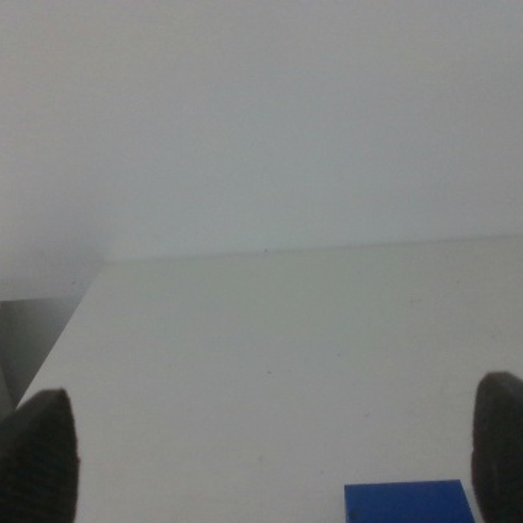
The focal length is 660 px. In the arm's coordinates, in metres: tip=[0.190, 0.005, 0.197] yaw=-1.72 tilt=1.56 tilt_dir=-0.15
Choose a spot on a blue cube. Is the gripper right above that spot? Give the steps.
Blue cube: at (411, 500)
Going straight down, the gripper lands: below the image
Offset right in the image: about 0.047 m
Offset up in the image: about 0.115 m
Image right, in the arm's axes = (cos(yaw), sin(yaw)) = (cos(-1.72), sin(-1.72)) = (-0.149, -0.989)
Image up, in the arm's axes = (-sin(yaw), cos(yaw)) = (0.989, -0.149)
Move = offset right * image right + offset up * image up = 0.047 * (-0.149, -0.989) + 0.115 * (0.989, -0.149) = (0.107, -0.064) m
Goal = tip + move = (0.190, 0.005) + (0.107, -0.064) = (0.297, -0.059) m
Length of the move = sqrt(0.107^2 + (-0.064)^2) = 0.125 m
Lined up (within 0.02 m)? 0.125 >= 0.02, so no
